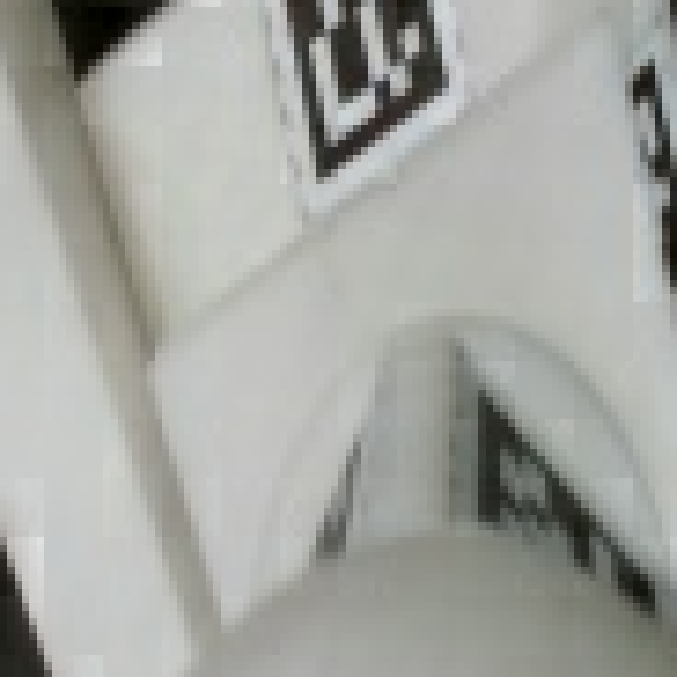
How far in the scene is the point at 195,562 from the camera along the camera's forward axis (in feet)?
0.60

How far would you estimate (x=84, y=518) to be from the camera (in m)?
0.17

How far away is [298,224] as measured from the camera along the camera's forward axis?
0.582 feet

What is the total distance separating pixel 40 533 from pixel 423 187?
7.4cm

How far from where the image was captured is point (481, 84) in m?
0.17

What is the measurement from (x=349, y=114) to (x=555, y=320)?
5.0 centimetres

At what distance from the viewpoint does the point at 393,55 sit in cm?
17.0

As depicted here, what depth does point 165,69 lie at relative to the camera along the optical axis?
0.593 ft

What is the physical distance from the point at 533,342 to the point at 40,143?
78 mm

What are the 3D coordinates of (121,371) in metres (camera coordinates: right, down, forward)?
(-0.032, 0.003, 0.174)

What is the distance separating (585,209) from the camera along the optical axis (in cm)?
12.7

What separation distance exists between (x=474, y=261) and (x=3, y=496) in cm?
7.9

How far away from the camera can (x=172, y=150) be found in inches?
7.15

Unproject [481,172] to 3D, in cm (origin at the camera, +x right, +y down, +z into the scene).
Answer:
(1.6, -1.0, 12.7)

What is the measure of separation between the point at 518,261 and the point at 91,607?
78 millimetres

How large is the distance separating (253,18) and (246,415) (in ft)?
0.18

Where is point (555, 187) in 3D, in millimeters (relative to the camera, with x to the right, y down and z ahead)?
(24, -9, 127)

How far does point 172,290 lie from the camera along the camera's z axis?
0.18 metres
